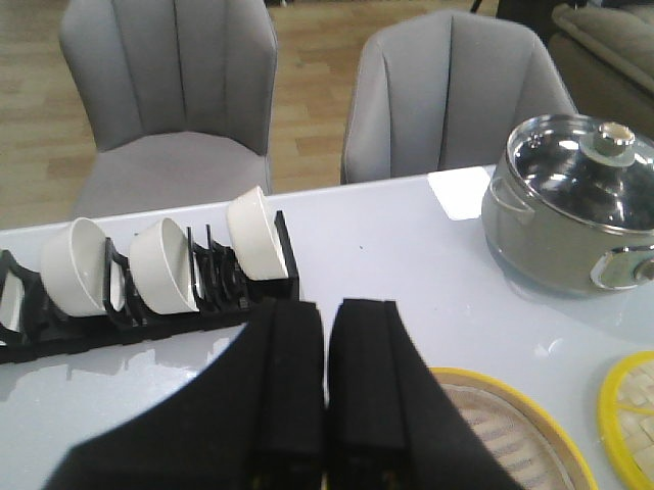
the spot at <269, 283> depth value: 649 millimeters
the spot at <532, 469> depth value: 444 millimeters
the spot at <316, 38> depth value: 3027 millimeters
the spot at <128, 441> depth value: 64 millimeters
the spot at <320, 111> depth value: 2472 millimeters
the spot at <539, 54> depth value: 962 millimeters
